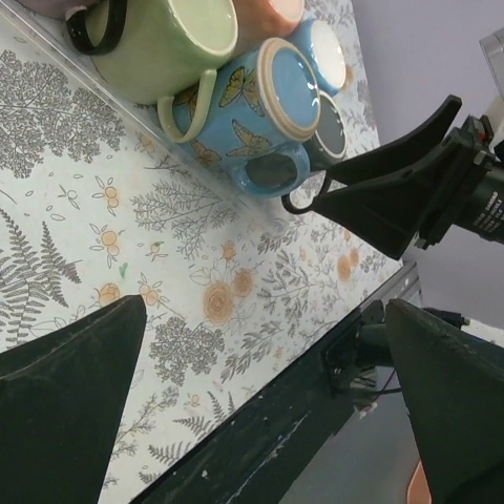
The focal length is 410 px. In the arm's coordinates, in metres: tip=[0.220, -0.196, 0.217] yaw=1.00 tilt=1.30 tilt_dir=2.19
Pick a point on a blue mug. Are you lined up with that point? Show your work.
Blue mug: at (316, 41)
Going straight down, the gripper lands at: (24, 324)
Gap right in the picture ≈ 0.193 m
Gap up in the picture ≈ 0.292 m
Picture right, in the arm's axes = (cos(yaw), sin(yaw)) = (cos(1.00), sin(1.00)) = (0.540, 0.841)
Picture up, in the arm's axes = (-sin(yaw), cos(yaw)) = (-0.841, 0.540)
Move = gap right × picture right + gap up × picture up = 0.193 × (0.540, 0.841) + 0.292 × (-0.841, 0.540) = (-0.141, 0.320) m
New position = tip + move = (0.220, -0.196) + (-0.141, 0.320) = (0.079, 0.124) m
Length of the move = √((-0.141)² + 0.320²) = 0.350 m
Lined up (within 0.02 m)? 0.350 ≥ 0.02, so no
